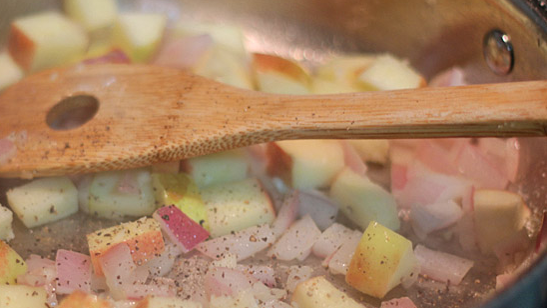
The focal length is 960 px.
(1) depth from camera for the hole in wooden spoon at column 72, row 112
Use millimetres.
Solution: Measured from the camera, the hole in wooden spoon at column 72, row 112 is 285 mm away.
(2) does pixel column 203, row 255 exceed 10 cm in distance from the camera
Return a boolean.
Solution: True
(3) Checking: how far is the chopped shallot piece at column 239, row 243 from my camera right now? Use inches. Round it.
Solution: Along the camera's viewing axis, the chopped shallot piece at column 239, row 243 is 10 in out.
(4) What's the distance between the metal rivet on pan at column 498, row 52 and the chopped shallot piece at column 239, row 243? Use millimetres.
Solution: The distance separating the metal rivet on pan at column 498, row 52 and the chopped shallot piece at column 239, row 243 is roughly 94 mm.
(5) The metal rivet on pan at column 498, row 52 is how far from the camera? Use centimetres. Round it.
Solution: The metal rivet on pan at column 498, row 52 has a depth from the camera of 27 cm.
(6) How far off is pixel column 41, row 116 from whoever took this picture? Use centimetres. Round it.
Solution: Pixel column 41, row 116 appears at a camera distance of 27 cm.
